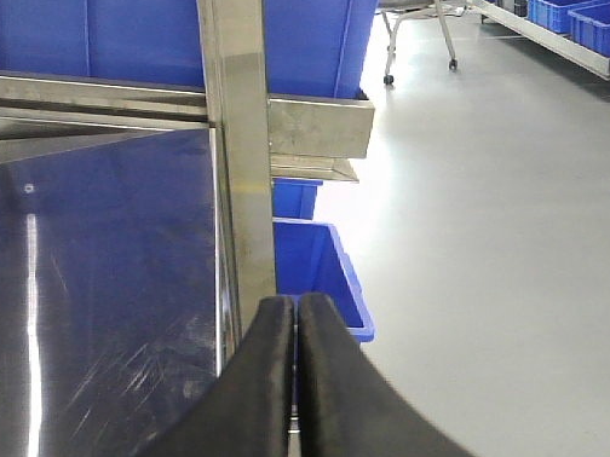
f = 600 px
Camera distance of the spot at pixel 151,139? 607 mm
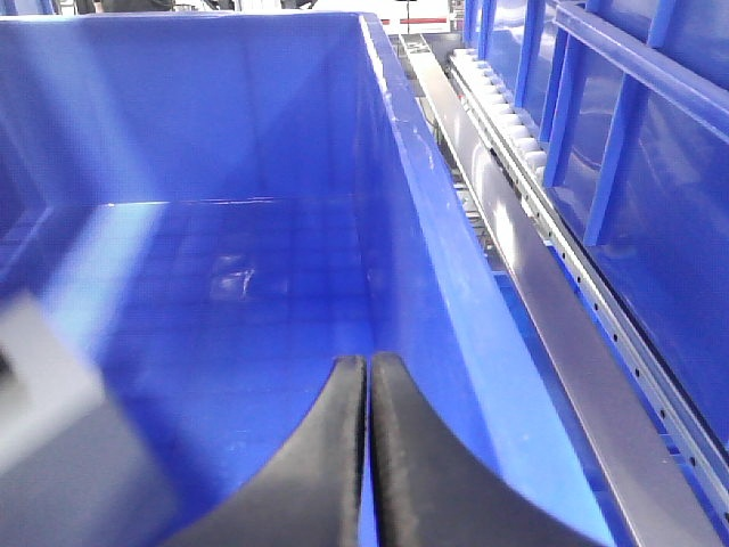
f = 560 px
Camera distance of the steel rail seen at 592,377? 338 mm
